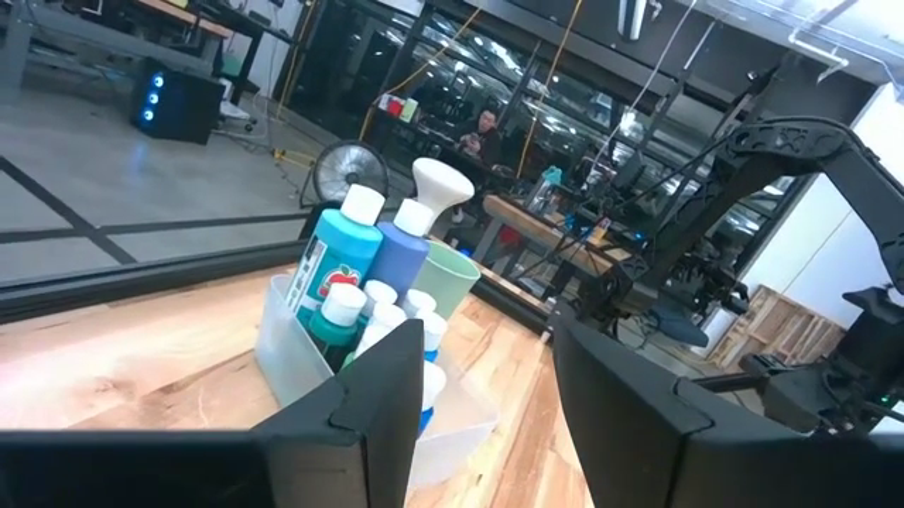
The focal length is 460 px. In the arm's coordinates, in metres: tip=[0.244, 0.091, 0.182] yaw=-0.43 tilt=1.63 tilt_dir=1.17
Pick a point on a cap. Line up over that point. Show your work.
Cap: pixel (362, 205)
Going straight down, the gripper lands: below the image
Offset right in the image ≈ -0.066 m
Offset up in the image ≈ 0.234 m
Image right, in the arm's axes = (cos(yaw), sin(yaw)) = (cos(-0.43), sin(-0.43)) = (0.909, -0.417)
Image up, in the arm's axes = (-sin(yaw), cos(yaw)) = (0.417, 0.909)
Move = offset right × image right + offset up × image up = -0.066 × (0.909, -0.417) + 0.234 × (0.417, 0.909) = (0.038, 0.240) m
Goal = tip + move = (0.244, 0.091) + (0.038, 0.240) = (0.282, 0.331) m
Length of the move = √(0.038² + 0.240²) = 0.243 m
Lined up already (within 0.02 m)? 0.243 ≥ 0.02, so no
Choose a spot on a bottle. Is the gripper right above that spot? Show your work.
Bottle: pixel (343, 246)
Going straight down, the gripper lands: below the image
Offset right in the image ≈ -0.066 m
Offset up in the image ≈ 0.220 m
Image right, in the arm's axes = (cos(yaw), sin(yaw)) = (cos(-0.43), sin(-0.43)) = (0.909, -0.417)
Image up, in the arm's axes = (-sin(yaw), cos(yaw)) = (0.417, 0.909)
Move = offset right × image right + offset up × image up = -0.066 × (0.909, -0.417) + 0.220 × (0.417, 0.909) = (0.032, 0.228) m
Goal = tip + move = (0.244, 0.091) + (0.032, 0.228) = (0.276, 0.319) m
Length of the move = √(0.032² + 0.228²) = 0.230 m
Lined up (within 0.02 m)? 0.230 ≥ 0.02, so no
